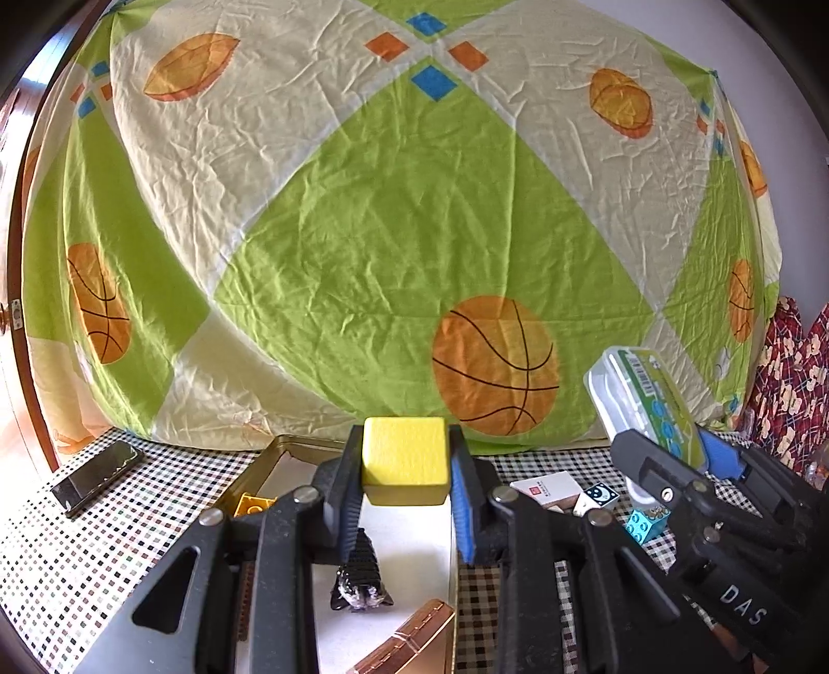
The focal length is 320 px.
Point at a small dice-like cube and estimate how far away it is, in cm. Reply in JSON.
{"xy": [601, 495], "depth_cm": 25.9}
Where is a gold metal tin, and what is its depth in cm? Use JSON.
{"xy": [294, 448], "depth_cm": 33.3}
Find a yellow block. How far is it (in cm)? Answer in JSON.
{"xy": [405, 459], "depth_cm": 9.6}
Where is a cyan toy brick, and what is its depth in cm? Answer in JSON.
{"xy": [645, 524], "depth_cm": 20.8}
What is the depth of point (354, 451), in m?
0.098
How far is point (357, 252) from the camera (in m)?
0.280
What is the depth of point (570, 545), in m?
0.062
